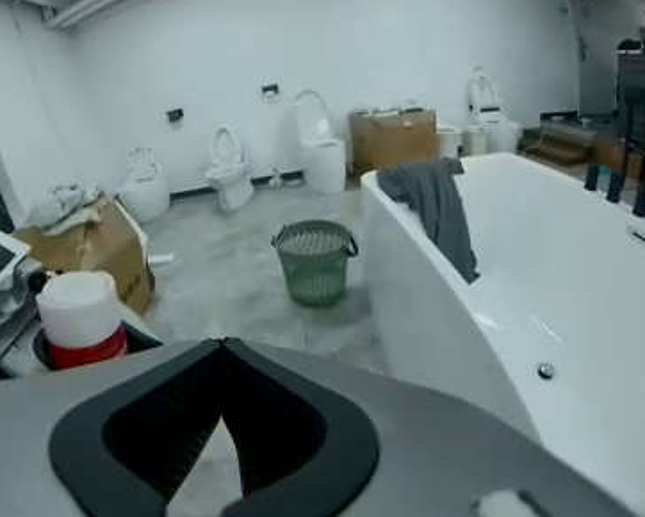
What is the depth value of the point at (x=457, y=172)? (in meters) I'd estimate 1.12 meters.
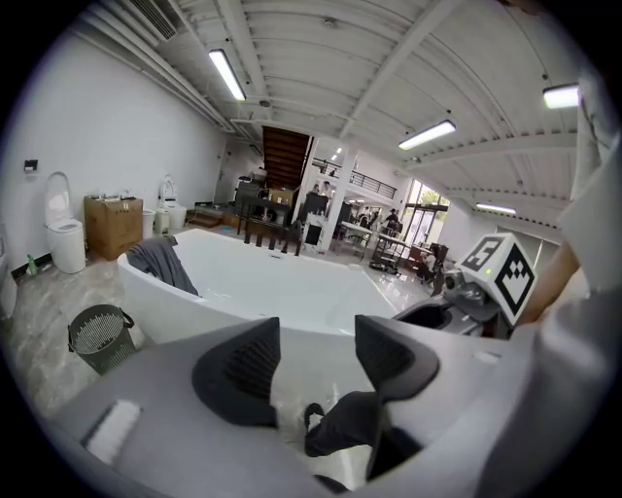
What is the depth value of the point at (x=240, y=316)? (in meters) I'd estimate 0.42 meters.
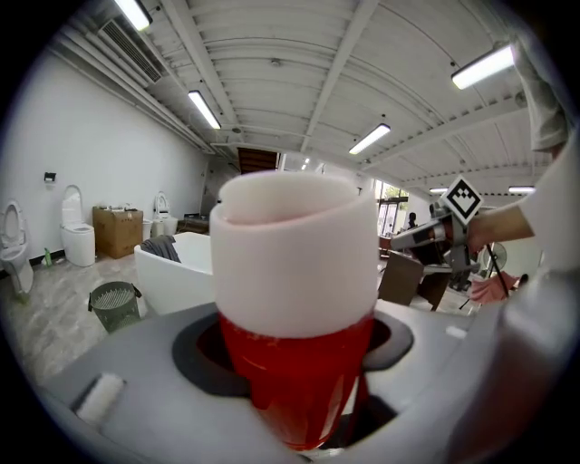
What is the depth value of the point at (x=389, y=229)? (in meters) I'd estimate 5.31 meters.
